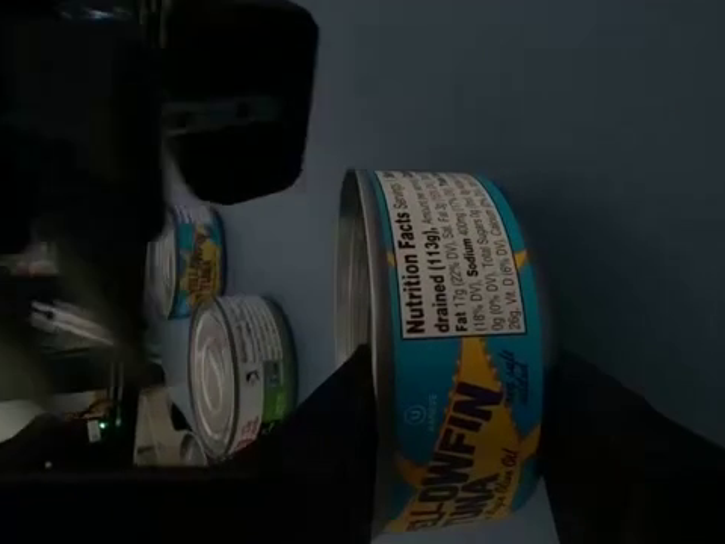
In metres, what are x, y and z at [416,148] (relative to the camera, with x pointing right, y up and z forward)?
(0.020, 0.044, 0.176)

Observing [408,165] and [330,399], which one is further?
[408,165]

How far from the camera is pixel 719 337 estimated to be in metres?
0.095

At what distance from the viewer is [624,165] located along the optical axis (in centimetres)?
11.2

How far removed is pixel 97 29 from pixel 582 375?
11.7 centimetres

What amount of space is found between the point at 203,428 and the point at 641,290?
0.247 metres

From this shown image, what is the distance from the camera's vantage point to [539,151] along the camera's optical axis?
0.432 feet

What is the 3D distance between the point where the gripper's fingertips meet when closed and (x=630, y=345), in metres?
0.043

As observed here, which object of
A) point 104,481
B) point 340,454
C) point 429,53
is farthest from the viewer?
point 429,53

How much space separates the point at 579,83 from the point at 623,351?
6.9cm

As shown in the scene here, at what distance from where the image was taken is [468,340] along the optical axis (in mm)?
84

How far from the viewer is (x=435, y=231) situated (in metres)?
0.092

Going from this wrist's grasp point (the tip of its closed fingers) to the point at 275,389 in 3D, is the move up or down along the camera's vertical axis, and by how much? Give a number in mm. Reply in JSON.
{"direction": "down", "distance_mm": 39}

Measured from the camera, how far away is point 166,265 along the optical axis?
34.8cm

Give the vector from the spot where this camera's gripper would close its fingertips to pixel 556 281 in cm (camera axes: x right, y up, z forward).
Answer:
(3.2, 1.6, 2.0)

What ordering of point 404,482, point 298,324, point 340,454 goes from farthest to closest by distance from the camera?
1. point 298,324
2. point 404,482
3. point 340,454

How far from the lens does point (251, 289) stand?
1.004ft

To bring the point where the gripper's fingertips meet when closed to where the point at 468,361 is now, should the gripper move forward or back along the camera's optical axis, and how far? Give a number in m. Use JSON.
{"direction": "back", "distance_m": 0.024}

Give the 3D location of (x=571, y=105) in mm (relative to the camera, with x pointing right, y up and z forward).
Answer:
(55, 44, 123)

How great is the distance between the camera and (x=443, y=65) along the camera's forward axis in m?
0.163

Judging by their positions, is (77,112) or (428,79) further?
(428,79)

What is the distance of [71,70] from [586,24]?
0.119 m

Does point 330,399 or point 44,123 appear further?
point 44,123

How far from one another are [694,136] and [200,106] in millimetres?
132

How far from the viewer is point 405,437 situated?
0.084 metres

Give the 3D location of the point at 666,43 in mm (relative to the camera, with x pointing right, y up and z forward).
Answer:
(68, 51, 103)

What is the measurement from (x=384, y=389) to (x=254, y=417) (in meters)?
0.180
